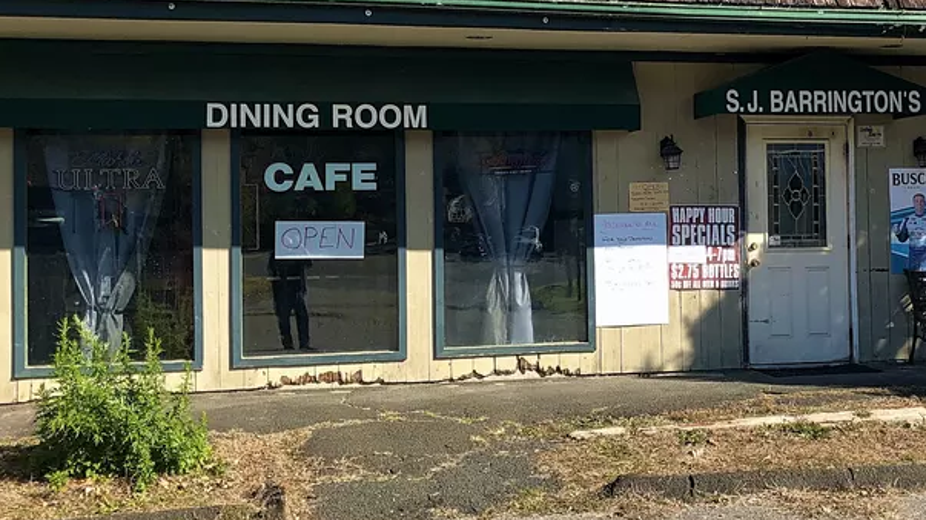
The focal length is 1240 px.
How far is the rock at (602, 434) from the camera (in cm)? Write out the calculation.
Edges: (568, 437), (629, 430)
Actual size: about 39.4 cm
Size in the image = sqrt((629 - 568)^2 + (437 - 430)^2) = 61 px
Distance = focal length * actual size / size in the image = 1240 * 39.4 / 61 = 800.9 cm
